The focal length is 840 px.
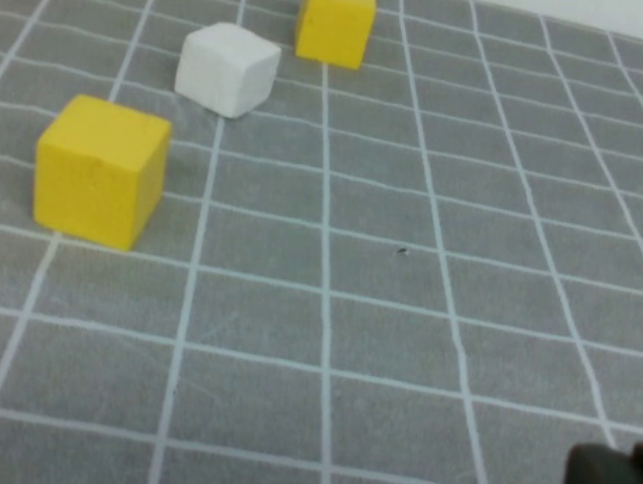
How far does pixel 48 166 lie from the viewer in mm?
255

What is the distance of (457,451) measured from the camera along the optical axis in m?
0.250

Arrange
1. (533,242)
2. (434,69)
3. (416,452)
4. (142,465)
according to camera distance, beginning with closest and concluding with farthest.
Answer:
1. (142,465)
2. (416,452)
3. (533,242)
4. (434,69)

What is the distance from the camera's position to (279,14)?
0.431 metres

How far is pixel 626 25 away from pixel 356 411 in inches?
14.45

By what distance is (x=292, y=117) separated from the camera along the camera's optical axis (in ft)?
1.188

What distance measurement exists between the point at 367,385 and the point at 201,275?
65 millimetres

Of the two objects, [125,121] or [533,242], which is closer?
[125,121]

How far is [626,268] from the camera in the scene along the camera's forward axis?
0.345 meters

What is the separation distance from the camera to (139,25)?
38.4cm

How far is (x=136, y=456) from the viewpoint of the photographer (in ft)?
0.712

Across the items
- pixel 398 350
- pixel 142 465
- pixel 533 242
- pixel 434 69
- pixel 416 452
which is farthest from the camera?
pixel 434 69

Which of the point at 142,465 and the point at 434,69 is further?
the point at 434,69

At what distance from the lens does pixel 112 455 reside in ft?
0.705

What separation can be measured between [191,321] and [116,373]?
31 mm

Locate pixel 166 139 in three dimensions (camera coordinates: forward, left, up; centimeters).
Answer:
(27.5, 5.1, 3.4)

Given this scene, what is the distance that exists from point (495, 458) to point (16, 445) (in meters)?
0.136

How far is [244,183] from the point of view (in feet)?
1.045

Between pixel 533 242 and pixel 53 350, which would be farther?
pixel 533 242

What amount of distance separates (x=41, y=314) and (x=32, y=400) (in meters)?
0.031

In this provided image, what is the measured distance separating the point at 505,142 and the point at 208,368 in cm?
20.7

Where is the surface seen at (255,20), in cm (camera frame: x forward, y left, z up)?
(41.9, 3.3, 10.9)

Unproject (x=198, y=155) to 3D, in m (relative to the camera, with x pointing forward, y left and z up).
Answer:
(0.324, 0.047, 0.034)
